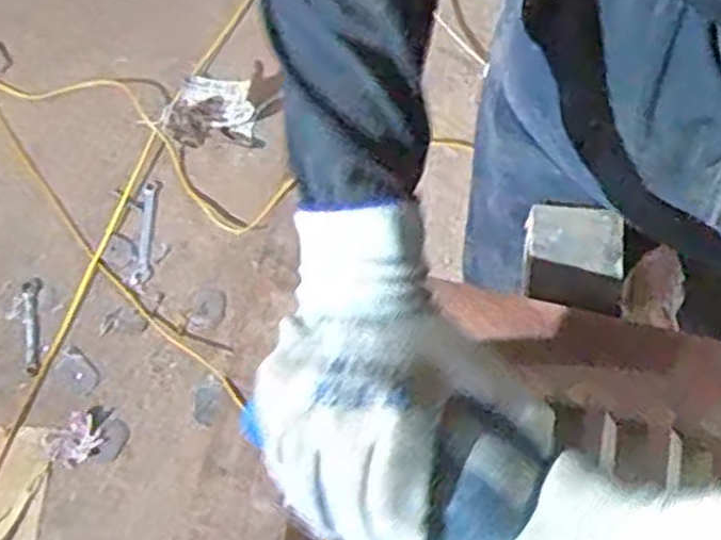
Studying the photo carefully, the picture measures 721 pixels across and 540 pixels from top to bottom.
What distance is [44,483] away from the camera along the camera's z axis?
1295 millimetres

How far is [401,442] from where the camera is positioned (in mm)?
334

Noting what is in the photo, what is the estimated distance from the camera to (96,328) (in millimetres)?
1392

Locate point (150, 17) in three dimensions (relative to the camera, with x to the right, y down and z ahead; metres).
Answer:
(-0.431, -0.521, 1.722)

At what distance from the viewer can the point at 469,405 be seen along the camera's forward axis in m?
0.36

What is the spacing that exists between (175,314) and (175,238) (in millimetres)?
138

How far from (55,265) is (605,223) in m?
1.09

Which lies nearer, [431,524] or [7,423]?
[431,524]

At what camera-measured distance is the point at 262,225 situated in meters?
1.42

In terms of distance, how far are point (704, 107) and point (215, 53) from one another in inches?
50.29

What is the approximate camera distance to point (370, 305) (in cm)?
36.7

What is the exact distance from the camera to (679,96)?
414 mm

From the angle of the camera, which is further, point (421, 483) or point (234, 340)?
point (234, 340)

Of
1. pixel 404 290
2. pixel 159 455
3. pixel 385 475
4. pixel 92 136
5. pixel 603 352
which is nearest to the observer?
pixel 385 475

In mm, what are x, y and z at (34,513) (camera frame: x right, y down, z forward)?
(-494, 371, 1278)

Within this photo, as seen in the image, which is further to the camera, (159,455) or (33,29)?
(33,29)

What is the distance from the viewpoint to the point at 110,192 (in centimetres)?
149.4

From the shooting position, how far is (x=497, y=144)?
0.61m

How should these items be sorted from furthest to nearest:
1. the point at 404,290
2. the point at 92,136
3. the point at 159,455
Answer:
the point at 92,136, the point at 159,455, the point at 404,290

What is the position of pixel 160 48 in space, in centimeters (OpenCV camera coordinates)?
(-41.6, -46.2, 174.2)

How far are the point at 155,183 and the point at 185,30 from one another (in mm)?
449

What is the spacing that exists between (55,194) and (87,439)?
18.38 inches

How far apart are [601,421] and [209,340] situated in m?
0.97
